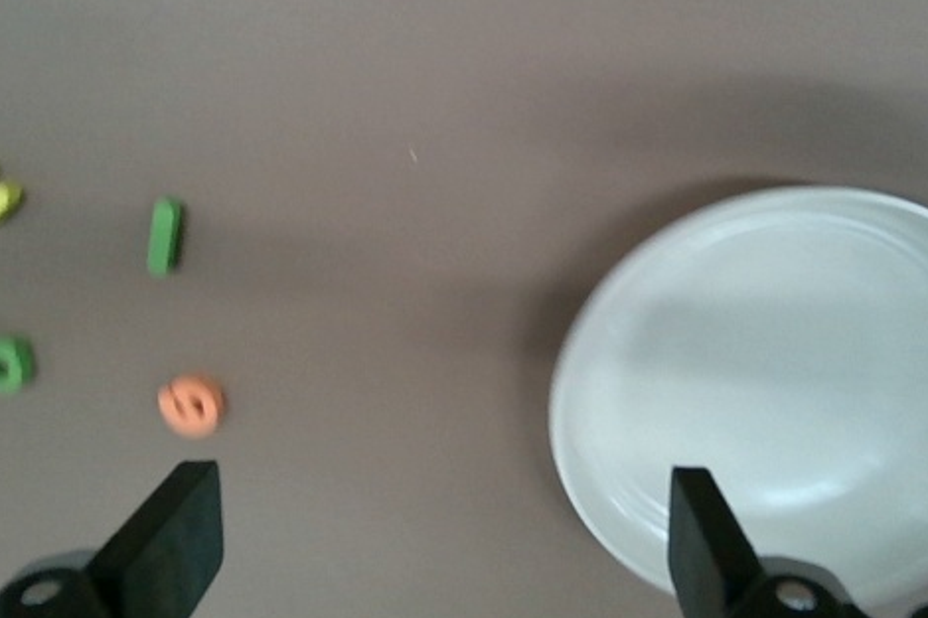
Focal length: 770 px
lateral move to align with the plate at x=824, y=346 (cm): 15 to the right
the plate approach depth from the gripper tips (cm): 16
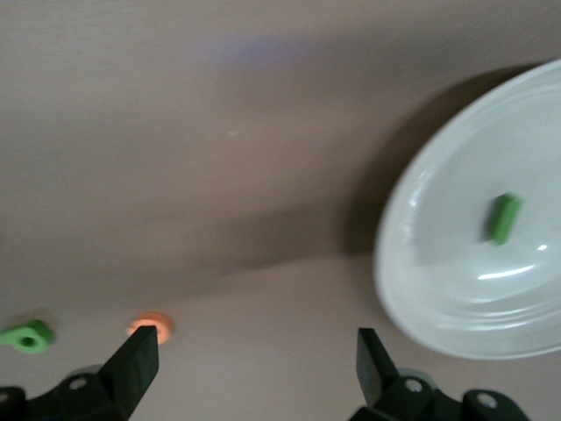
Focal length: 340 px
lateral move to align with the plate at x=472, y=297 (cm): 14 to the right
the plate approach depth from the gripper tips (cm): 7
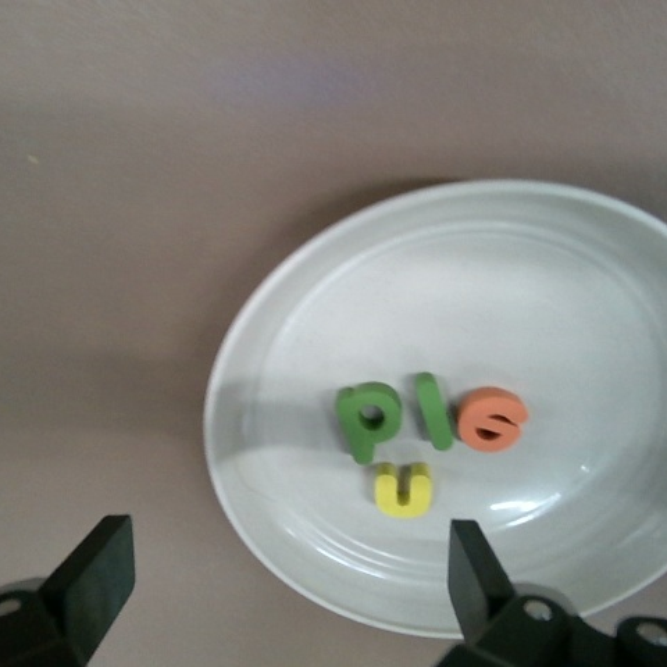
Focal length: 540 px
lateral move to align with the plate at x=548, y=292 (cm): 9 to the right
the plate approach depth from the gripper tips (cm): 4
